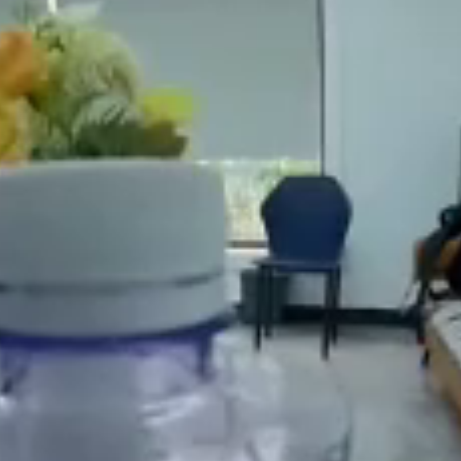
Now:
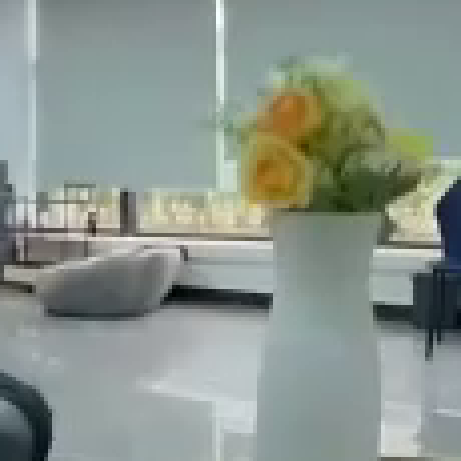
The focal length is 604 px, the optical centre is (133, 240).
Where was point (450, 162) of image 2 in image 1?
[275, 163]
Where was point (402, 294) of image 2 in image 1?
[233, 292]
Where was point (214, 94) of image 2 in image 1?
hidden
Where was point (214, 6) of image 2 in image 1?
[46, 5]
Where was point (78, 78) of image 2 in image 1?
out of view
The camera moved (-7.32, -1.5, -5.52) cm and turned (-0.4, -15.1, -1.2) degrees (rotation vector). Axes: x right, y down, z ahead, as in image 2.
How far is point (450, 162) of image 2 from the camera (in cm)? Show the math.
Same point in image 1: (275, 163)
Lens distortion: too large to triangulate
Estimated depth ≈ 331.1 cm
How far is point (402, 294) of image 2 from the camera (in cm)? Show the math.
Same point in image 1: (233, 292)
Lens distortion: too large to triangulate
Estimated depth ≈ 345.4 cm
